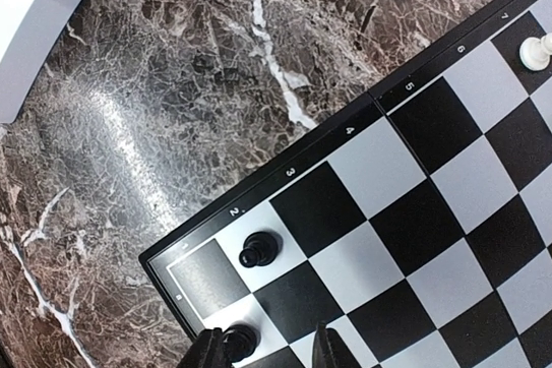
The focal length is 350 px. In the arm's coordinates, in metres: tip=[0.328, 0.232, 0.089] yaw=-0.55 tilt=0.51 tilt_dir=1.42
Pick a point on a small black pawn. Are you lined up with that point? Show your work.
Small black pawn: at (259, 252)
Going straight down, the gripper lands at: (296, 285)
Error right in the picture: about -0.013 m
Error up in the picture: about 0.018 m
Picture right, in the arm's axes = (cos(yaw), sin(yaw)) = (cos(-0.55), sin(-0.55)) = (0.853, -0.523)
Picture up, in the arm's axes = (-sin(yaw), cos(yaw)) = (0.523, 0.853)
Move = error right * picture right + error up * picture up = -0.013 * (0.853, -0.523) + 0.018 * (0.523, 0.853) = (-0.002, 0.022) m
New position = tip + move = (0.328, 0.232) + (-0.002, 0.022) = (0.326, 0.254) m
Length of the move = sqrt((-0.002)^2 + 0.022^2) = 0.022 m
Lined up (within 0.02 m)? 0.022 >= 0.02, so no
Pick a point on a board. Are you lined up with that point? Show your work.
Board: at (433, 215)
Going straight down, the gripper lands at: (296, 285)
Error right in the picture: about 0.061 m
Error up in the picture: about 0.033 m
Picture right, in the arm's axes = (cos(yaw), sin(yaw)) = (cos(-0.55), sin(-0.55)) = (0.853, -0.523)
Picture up, in the arm's axes = (-sin(yaw), cos(yaw)) = (0.523, 0.853)
Move = error right * picture right + error up * picture up = 0.061 * (0.853, -0.523) + 0.033 * (0.523, 0.853) = (0.069, -0.004) m
New position = tip + move = (0.328, 0.232) + (0.069, -0.004) = (0.397, 0.228) m
Length of the move = sqrt(0.069^2 + (-0.004)^2) = 0.069 m
Lined up (within 0.02 m)? 0.069 >= 0.02, so no
